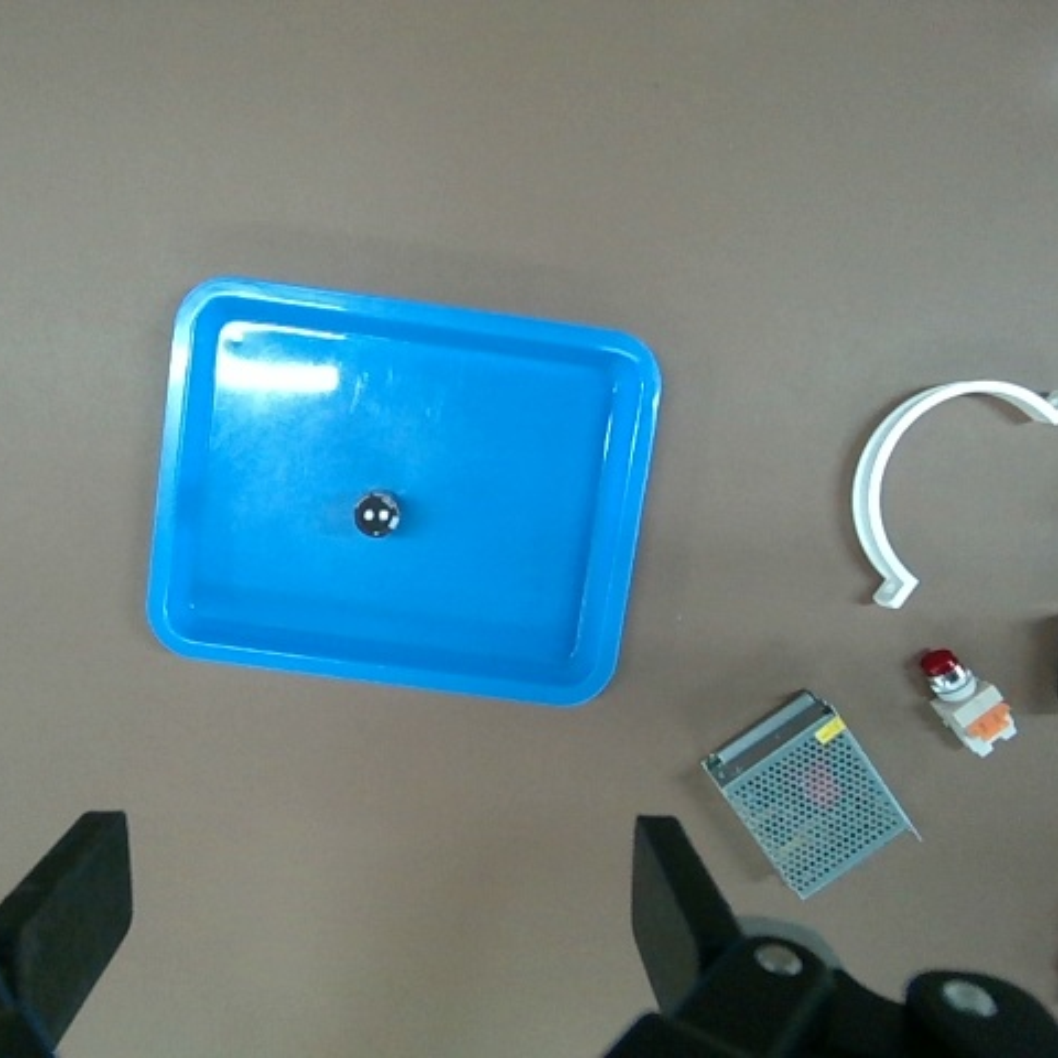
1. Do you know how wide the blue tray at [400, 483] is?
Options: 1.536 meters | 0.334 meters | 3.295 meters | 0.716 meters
0.334 meters
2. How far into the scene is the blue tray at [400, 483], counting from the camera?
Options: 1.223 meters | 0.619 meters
0.619 meters
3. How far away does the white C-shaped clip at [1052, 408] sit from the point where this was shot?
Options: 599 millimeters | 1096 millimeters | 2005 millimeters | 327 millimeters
599 millimeters
